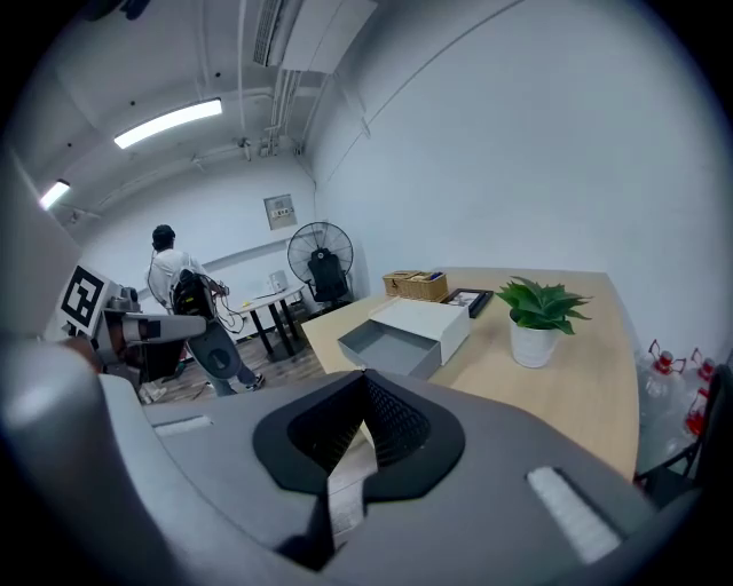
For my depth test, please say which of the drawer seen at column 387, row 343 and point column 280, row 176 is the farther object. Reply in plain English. Of the drawer seen at column 387, row 343 and point column 280, row 176, the camera is farther from point column 280, row 176.
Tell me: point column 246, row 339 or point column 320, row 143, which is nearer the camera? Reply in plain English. For point column 246, row 339 versus point column 320, row 143, closer to the camera is point column 320, row 143.
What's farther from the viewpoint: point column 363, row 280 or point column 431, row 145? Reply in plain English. Of point column 363, row 280 and point column 431, row 145, the more distant from the viewpoint is point column 363, row 280.
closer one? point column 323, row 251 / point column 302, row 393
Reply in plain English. In this photo, of point column 323, row 251 and point column 302, row 393, the one closer to the camera is point column 302, row 393.
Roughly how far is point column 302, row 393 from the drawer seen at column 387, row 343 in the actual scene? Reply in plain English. A straight line from point column 302, row 393 to the drawer seen at column 387, row 343 would be 41 centimetres long.
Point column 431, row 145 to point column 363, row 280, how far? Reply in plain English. The segment joining point column 431, row 145 and point column 363, row 280 has a length of 176 centimetres.
